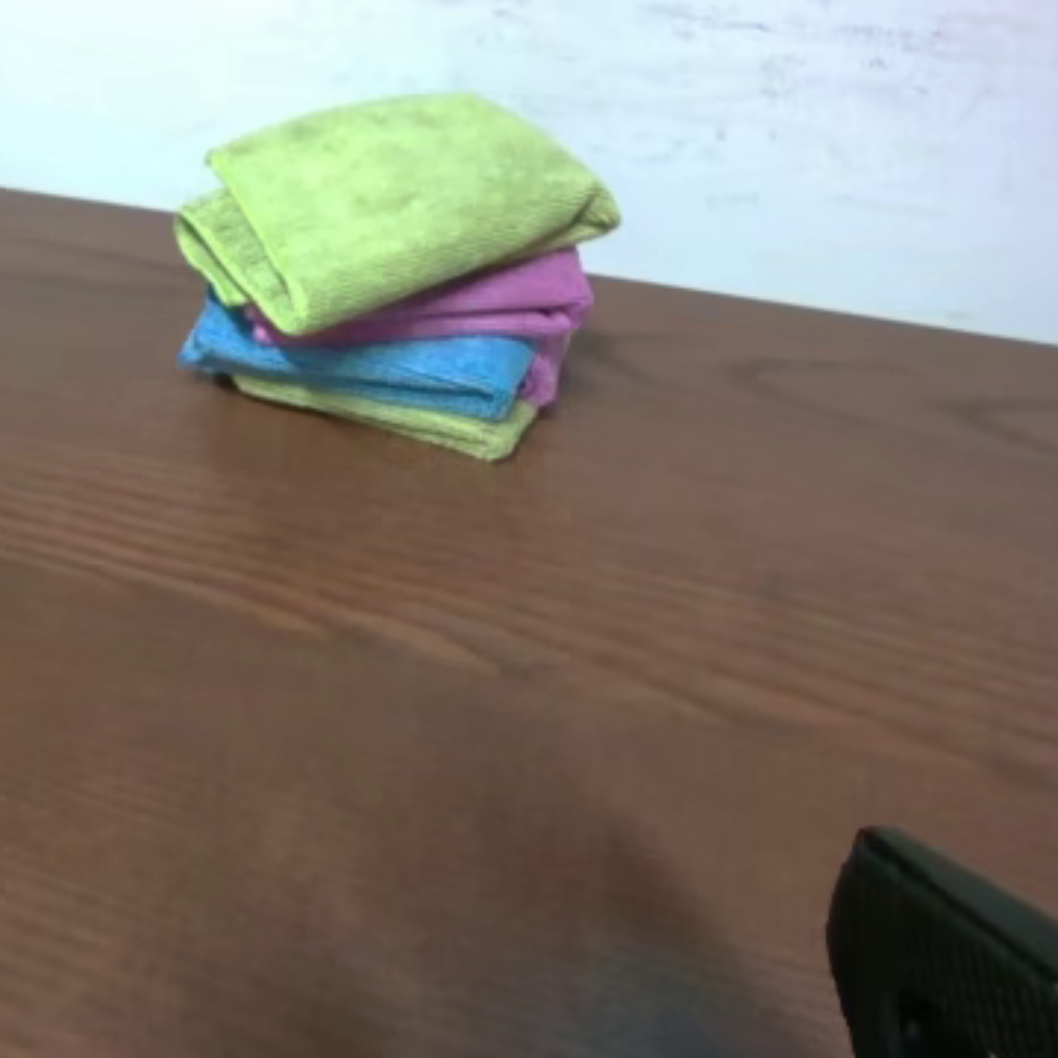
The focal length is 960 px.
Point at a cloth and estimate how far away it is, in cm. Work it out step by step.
Location: (398, 192)
Opposite edges: (192, 263), (554, 141)
Apparent size = √((554 - 192)² + (263 - 141)²) = 382 px
Actual size ≈ 16.5 cm
Depth = focal length · actual size / apparent size = 960 · 16.5 / 382 = 41.5 cm
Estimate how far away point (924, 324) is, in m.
0.600
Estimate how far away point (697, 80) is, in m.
0.557
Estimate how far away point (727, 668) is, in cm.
33.3
